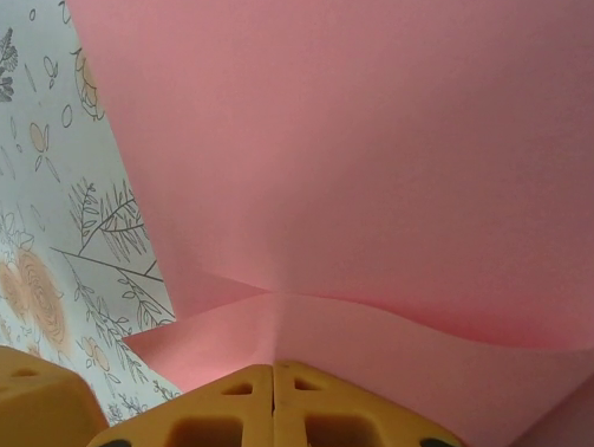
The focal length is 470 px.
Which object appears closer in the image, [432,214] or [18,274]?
[432,214]

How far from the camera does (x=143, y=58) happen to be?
0.091m

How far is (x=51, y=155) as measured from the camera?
13.7cm

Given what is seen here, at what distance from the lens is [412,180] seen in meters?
0.060

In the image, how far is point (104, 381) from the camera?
16.4cm

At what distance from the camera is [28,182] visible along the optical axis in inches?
6.13

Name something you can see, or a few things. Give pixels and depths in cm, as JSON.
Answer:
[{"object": "paper", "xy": [390, 148], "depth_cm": 6.1}]

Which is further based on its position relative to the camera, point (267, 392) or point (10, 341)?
point (10, 341)

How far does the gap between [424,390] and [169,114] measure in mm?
67

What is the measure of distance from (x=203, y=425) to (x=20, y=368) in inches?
1.66

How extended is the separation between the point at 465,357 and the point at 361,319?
0.016m

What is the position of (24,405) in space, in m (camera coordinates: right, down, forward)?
(-0.044, 0.029, 0.073)

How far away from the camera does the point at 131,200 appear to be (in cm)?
11.2

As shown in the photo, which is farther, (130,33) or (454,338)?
(130,33)

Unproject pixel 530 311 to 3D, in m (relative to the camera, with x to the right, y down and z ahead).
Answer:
(0.027, 0.010, 0.056)

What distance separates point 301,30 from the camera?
2.55 inches

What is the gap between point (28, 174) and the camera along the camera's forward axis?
0.153 metres
